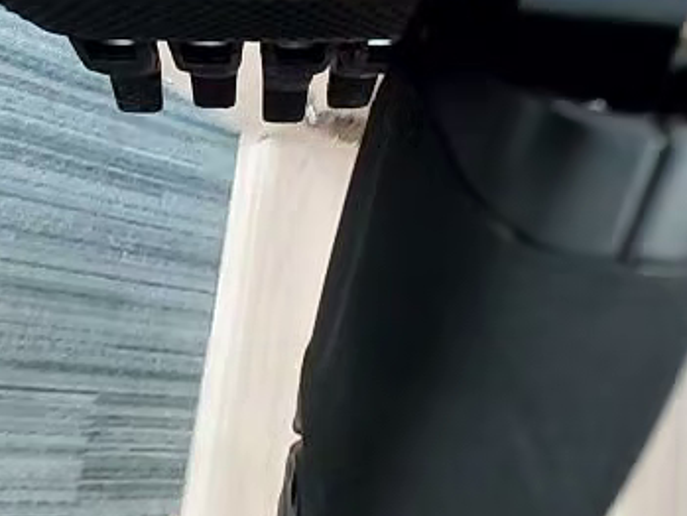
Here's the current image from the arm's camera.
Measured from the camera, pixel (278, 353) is 26.1 in away.
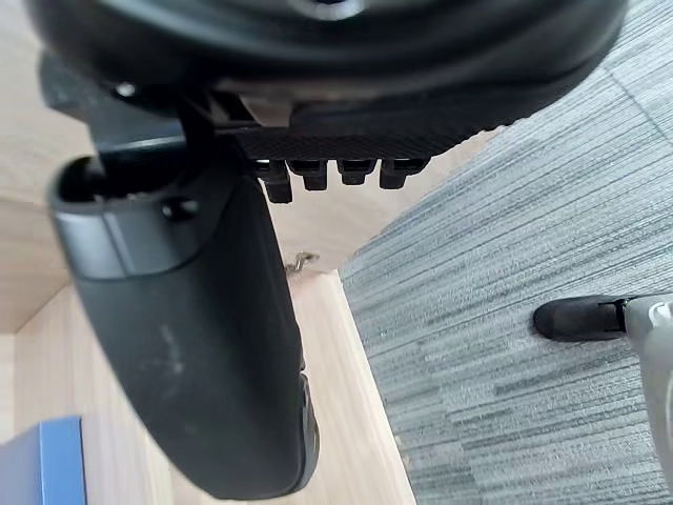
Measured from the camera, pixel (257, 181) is 2.6 in away.
